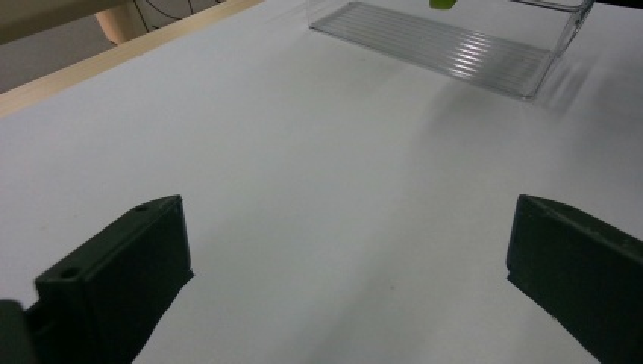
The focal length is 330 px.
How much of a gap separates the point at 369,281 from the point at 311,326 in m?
0.040

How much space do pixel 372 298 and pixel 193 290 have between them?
99mm

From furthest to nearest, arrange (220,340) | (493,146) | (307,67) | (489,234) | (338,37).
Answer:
(338,37)
(307,67)
(493,146)
(489,234)
(220,340)

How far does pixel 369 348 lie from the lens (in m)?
0.161

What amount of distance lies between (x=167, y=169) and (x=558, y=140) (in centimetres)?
29.7

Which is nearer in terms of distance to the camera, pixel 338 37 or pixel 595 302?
pixel 595 302

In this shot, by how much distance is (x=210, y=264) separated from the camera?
19.4 cm

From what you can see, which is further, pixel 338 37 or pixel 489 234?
pixel 338 37

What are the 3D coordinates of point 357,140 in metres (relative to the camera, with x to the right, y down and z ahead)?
(0.028, -0.033, 0.259)

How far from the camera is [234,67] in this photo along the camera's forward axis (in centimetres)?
33.8

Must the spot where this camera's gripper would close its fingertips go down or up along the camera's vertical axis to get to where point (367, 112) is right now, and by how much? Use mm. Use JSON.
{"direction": "up", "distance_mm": 66}

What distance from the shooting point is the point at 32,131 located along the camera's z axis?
28.3 cm

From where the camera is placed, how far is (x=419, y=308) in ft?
0.564

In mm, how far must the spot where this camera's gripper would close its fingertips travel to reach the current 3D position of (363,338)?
87

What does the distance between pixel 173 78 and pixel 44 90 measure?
160mm

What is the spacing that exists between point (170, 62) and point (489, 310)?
362mm

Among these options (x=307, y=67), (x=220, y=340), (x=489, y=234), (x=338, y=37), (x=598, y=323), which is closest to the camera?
(x=598, y=323)

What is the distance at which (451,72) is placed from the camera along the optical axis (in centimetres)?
31.1

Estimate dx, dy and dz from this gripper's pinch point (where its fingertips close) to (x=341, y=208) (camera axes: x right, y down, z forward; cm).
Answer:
(0.4, 1.0, 10.3)

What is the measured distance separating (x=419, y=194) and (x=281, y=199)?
93 millimetres

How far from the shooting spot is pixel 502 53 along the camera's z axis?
326mm

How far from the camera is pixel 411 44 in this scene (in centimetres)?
34.7

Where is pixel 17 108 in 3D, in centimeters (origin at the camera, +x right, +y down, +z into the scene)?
(-31.4, -7.6, 33.7)

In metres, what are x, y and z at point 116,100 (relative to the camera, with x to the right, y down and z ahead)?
(-0.194, -0.077, 0.308)

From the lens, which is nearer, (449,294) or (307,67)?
(449,294)

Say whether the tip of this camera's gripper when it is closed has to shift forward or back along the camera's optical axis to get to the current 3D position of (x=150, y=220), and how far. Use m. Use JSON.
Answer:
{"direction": "back", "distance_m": 0.040}

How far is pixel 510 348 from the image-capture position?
0.158m
